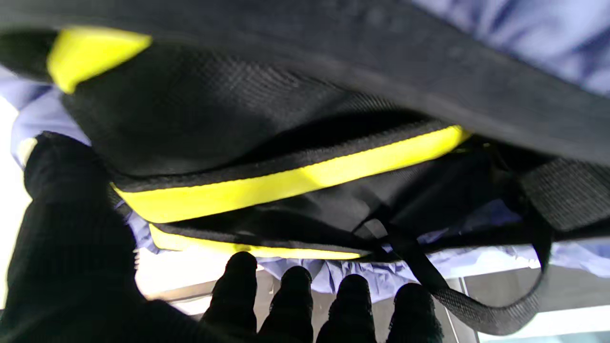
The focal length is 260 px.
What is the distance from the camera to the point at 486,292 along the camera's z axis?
1.313ft

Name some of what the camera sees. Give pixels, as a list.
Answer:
- backpack (214, 119)

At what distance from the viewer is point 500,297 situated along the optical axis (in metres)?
0.39
